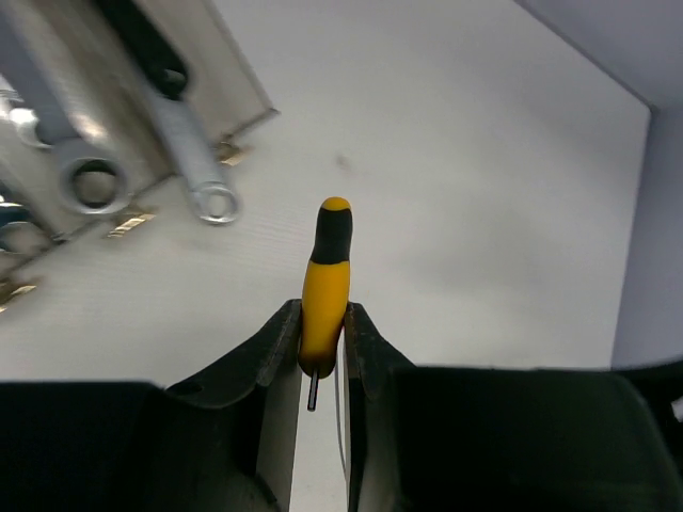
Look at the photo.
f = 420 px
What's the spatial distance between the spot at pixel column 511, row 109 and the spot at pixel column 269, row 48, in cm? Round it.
32
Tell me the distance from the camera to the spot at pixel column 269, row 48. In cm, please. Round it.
35
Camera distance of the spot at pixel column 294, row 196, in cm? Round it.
37
